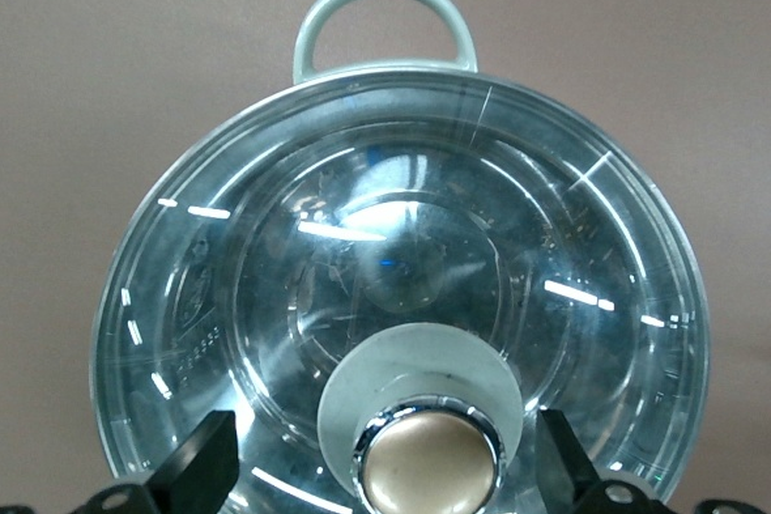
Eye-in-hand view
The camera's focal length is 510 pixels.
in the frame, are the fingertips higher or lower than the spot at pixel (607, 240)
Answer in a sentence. The fingertips are lower in the frame.
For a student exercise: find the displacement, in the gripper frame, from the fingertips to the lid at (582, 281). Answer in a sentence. I can touch the lid at (582, 281) with my fingertips by moving 7.8 cm to the right, 3.6 cm up and 4.9 cm forward.
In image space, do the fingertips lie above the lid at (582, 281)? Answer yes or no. No.
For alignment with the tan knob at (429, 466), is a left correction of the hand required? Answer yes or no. no
